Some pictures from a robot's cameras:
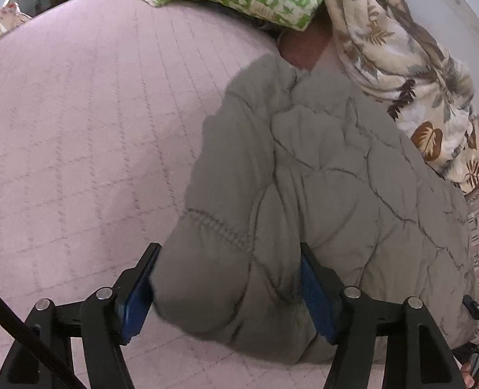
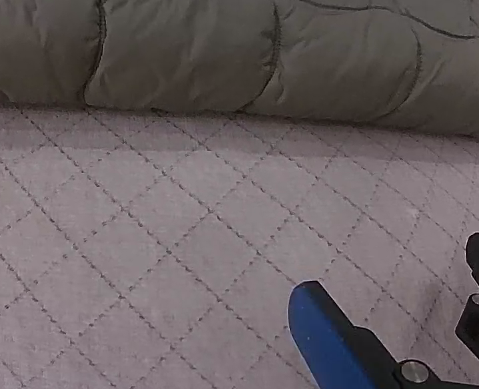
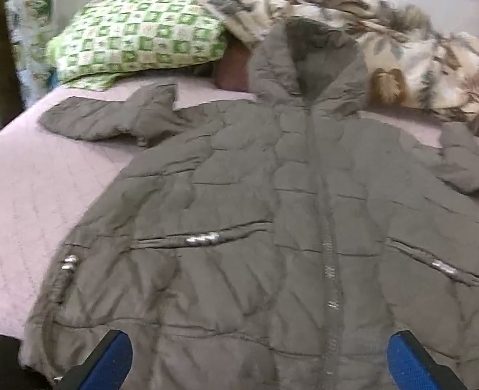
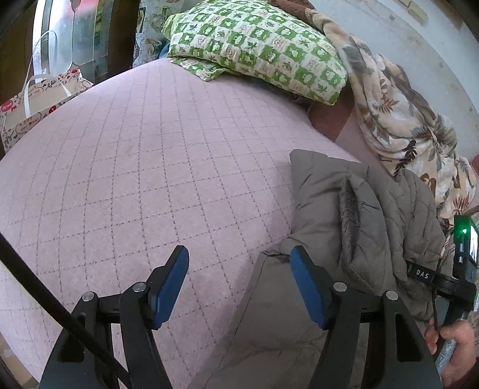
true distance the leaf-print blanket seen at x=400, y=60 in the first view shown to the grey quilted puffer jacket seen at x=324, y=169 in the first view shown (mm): 511
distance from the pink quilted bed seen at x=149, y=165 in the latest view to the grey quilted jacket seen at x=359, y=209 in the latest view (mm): 253
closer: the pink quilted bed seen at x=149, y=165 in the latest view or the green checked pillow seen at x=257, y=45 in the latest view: pink quilted bed
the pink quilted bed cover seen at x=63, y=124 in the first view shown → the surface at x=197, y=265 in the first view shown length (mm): 212
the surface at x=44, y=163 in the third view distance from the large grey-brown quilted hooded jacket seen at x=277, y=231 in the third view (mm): 422
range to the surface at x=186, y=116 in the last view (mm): 310
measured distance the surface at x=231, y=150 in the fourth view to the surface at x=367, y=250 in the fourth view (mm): 233
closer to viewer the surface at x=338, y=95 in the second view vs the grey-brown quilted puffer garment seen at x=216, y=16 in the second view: grey-brown quilted puffer garment seen at x=216, y=16 in the second view
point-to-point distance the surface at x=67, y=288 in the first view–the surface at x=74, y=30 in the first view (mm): 409
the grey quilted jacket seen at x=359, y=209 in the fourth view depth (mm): 170
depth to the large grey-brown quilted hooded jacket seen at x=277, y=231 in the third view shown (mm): 288
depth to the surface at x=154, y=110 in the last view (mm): 299
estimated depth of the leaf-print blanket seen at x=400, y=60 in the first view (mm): 393
